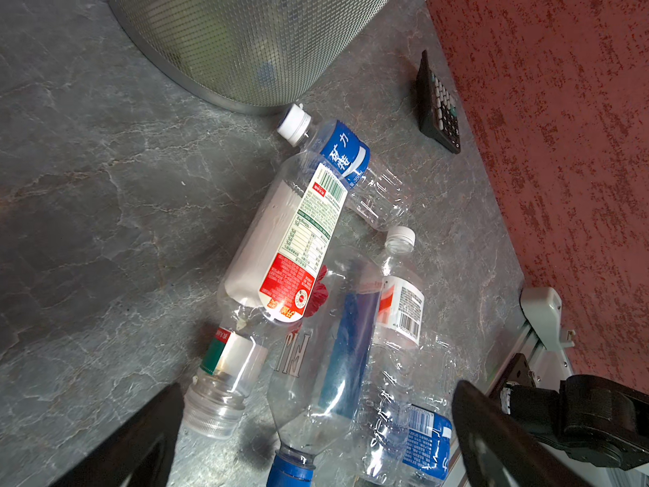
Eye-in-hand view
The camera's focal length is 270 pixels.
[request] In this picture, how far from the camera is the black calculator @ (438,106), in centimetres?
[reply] 48.0 cm
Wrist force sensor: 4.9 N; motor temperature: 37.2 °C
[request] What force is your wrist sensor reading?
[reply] My wrist force sensor reads 4.9 N.
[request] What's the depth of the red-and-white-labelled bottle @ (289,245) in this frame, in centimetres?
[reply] 20.1 cm
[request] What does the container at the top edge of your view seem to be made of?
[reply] It seems to be made of metal mesh.
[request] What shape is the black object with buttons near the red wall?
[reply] Flat and rectangular
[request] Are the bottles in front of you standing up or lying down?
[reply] The bottles are lying down on their sides.
